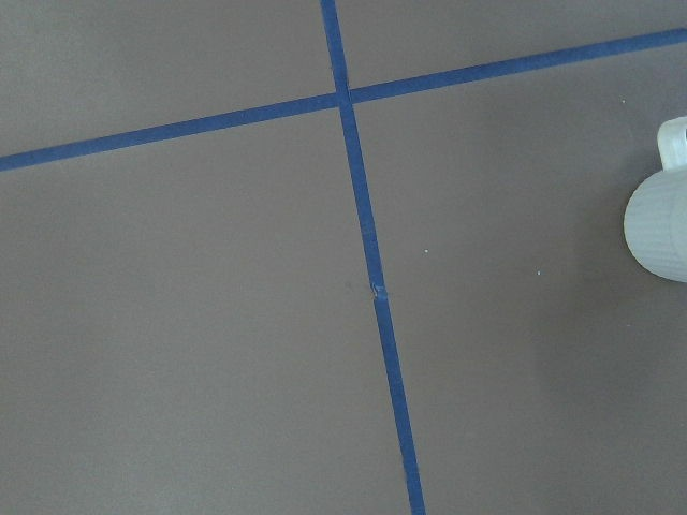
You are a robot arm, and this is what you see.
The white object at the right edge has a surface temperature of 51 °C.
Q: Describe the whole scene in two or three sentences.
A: A plain grey-brown surface fills the view, crossed by two blue lines that meet near the top. A white cup with a handle is partly visible at the right edge. The rest of the surface is mostly bare, with a few tiny specks.
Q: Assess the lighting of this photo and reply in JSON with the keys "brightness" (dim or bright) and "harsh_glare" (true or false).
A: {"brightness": "dim", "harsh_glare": false}
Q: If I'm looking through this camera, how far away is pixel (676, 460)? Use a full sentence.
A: From where the picture was taken, pixel (676, 460) is about 351 mm away.
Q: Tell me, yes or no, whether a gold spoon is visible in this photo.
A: No, there isn't one.
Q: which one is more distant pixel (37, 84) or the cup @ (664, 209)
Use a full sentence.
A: In terms of distance to the camera, between pixel (37, 84) and the cup @ (664, 209) the larger belongs to pixel (37, 84).
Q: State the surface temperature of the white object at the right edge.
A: The white object's surface temperature is 51 °C.
